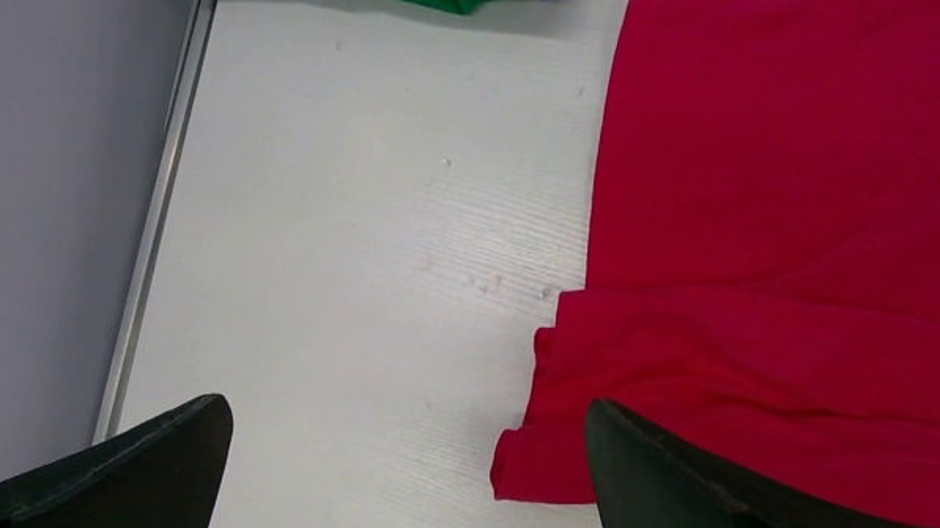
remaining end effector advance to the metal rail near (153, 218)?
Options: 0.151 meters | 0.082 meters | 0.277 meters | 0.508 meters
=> 0.277 meters
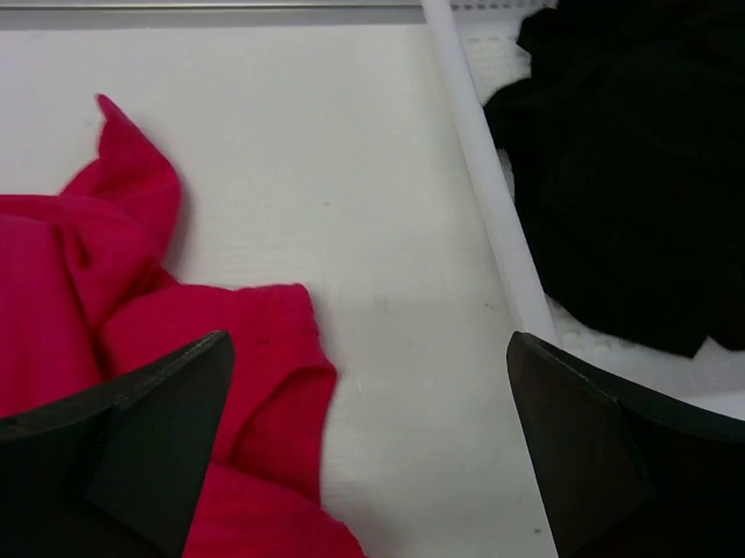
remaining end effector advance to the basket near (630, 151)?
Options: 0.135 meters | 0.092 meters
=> 0.135 meters
